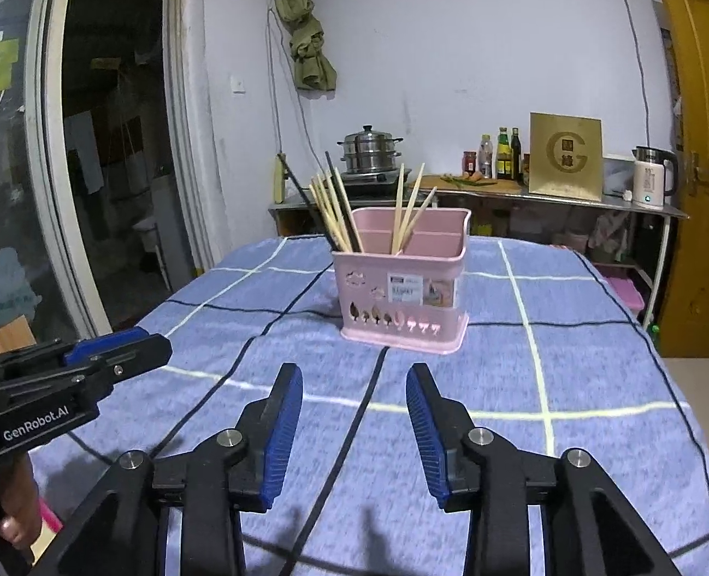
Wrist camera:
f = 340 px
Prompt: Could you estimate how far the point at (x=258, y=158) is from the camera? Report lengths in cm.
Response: Estimated at 137.8 centimetres.

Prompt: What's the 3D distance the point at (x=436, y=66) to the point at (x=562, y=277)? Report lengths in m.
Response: ~1.412 metres

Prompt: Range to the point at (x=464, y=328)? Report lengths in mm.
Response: Around 390 millimetres.

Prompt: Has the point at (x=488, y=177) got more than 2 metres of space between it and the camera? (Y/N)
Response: N

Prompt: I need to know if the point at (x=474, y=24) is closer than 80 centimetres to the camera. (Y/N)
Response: N

